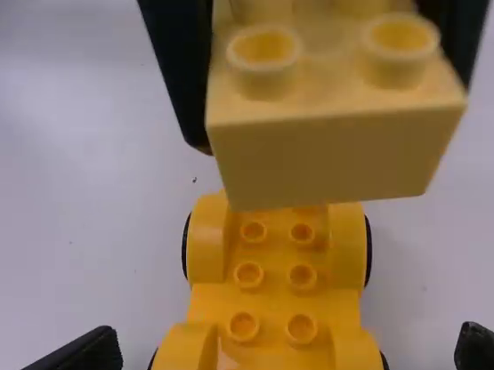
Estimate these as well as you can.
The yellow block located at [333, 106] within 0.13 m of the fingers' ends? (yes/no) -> Yes
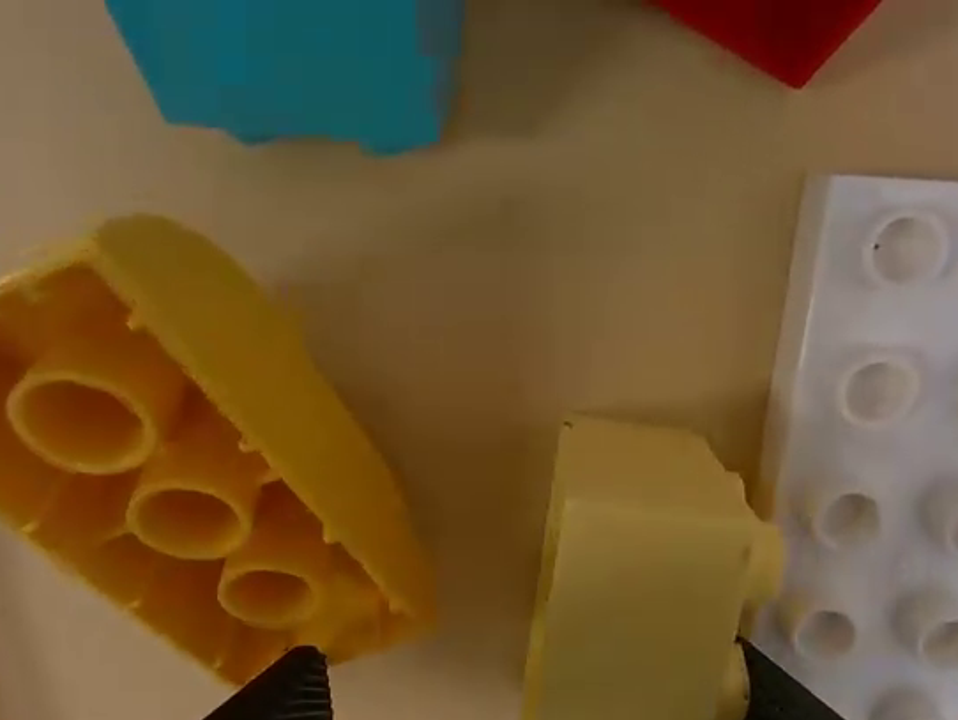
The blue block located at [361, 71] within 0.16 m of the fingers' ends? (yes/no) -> Yes
